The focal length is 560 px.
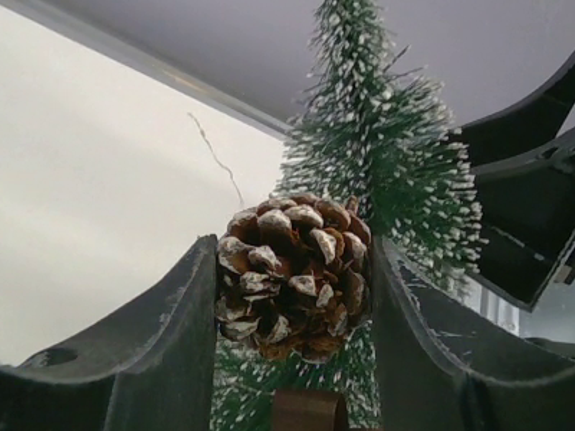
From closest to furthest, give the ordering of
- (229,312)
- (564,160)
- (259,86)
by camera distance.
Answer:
(229,312), (564,160), (259,86)

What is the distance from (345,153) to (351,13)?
44 mm

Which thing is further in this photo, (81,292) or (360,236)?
(81,292)

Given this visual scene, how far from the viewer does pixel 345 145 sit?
183mm

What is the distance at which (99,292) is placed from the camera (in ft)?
1.574

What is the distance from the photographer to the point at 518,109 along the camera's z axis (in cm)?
30.6

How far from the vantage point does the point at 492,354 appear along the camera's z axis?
69mm

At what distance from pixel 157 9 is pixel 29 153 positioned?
0.241 m

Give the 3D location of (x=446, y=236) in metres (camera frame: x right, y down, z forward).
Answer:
(0.054, 0.007, 0.189)

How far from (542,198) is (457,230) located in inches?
2.35

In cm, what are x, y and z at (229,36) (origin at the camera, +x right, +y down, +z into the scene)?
(-6.8, -21.0, 65.1)

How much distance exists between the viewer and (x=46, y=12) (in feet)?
2.115

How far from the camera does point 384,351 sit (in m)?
0.079

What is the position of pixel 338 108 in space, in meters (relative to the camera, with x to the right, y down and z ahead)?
(0.016, -0.035, 0.179)

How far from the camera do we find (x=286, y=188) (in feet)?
0.622

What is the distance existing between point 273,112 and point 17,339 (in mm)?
398

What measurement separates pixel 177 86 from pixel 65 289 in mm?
276

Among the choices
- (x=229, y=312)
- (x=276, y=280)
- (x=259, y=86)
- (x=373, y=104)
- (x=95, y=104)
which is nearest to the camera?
(x=229, y=312)

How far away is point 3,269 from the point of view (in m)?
0.462

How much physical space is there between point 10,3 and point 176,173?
285mm

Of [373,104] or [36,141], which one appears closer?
[373,104]

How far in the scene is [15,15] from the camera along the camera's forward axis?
1.969 ft

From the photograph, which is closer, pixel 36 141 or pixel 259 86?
pixel 36 141
